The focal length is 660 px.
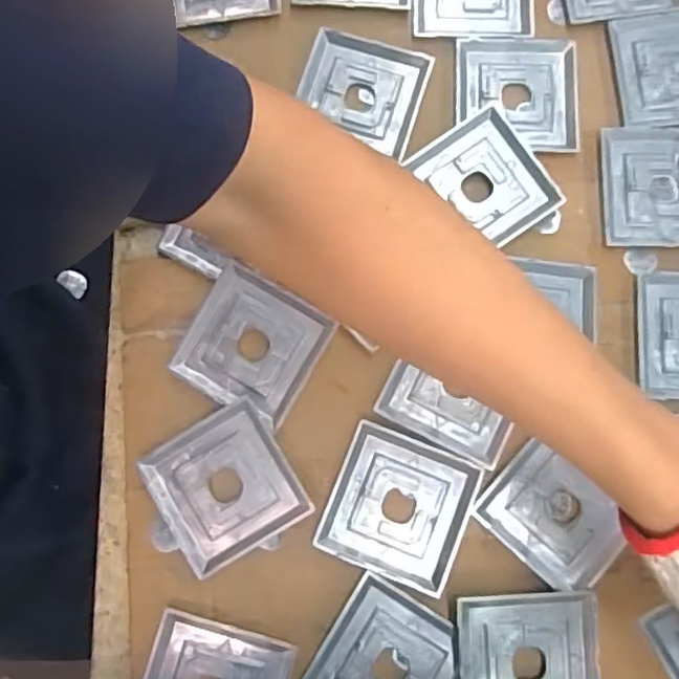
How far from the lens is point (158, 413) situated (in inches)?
18.31

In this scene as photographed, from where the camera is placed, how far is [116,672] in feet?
1.425

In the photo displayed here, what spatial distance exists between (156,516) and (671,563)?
31.3 centimetres

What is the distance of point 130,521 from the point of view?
0.449 metres

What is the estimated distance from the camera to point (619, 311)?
47.3 centimetres

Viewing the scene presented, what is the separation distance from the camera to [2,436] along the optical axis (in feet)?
1.563

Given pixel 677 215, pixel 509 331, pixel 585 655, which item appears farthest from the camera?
pixel 677 215

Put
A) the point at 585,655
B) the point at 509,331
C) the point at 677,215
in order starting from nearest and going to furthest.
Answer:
the point at 509,331 → the point at 585,655 → the point at 677,215

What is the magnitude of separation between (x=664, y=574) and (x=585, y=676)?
17.3cm

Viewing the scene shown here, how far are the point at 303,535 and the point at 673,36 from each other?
1.510 feet

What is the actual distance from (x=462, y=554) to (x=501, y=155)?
0.283 meters

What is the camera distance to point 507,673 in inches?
16.60

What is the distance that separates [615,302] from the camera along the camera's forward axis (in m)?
0.475

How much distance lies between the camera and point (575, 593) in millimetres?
428

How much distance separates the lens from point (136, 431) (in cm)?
46.4

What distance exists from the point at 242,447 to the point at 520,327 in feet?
0.783

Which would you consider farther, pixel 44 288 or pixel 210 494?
pixel 44 288

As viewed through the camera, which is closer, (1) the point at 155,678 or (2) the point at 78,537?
(1) the point at 155,678

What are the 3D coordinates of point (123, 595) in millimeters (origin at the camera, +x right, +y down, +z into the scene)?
(-143, 170, 439)

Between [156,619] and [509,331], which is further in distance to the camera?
[156,619]

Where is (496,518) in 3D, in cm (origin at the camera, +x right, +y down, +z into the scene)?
(10.5, 12.0, 44.4)

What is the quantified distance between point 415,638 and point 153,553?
182 millimetres

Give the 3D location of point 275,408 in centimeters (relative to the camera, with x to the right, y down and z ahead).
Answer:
(-4.5, 4.8, 46.2)
